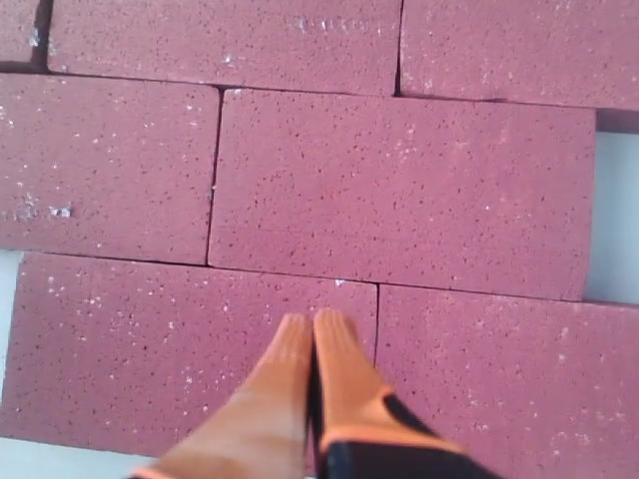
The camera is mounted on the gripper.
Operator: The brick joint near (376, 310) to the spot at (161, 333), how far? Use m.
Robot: 0.139 meters
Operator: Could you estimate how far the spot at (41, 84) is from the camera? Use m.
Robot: 0.339 meters
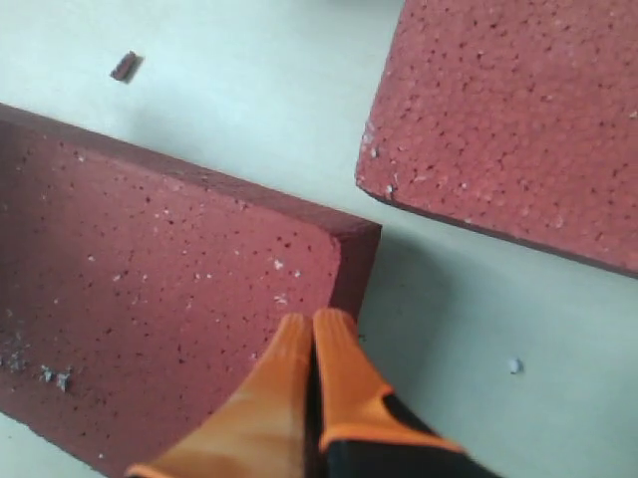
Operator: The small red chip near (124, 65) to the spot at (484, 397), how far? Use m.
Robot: 0.238 meters
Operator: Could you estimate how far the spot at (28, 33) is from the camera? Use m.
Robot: 0.288 meters
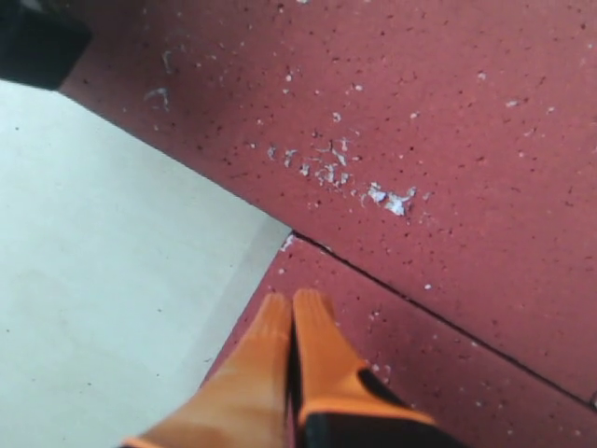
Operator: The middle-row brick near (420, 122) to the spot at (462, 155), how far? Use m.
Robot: 0.019 meters
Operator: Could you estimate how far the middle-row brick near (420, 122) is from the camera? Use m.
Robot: 0.162 meters
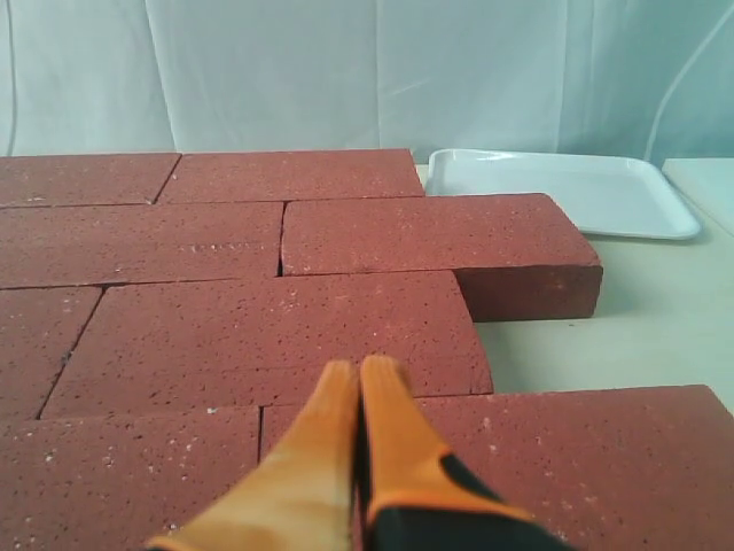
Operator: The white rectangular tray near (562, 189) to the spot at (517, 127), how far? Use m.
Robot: 0.124 meters
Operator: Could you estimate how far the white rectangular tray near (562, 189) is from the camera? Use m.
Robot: 0.633 meters
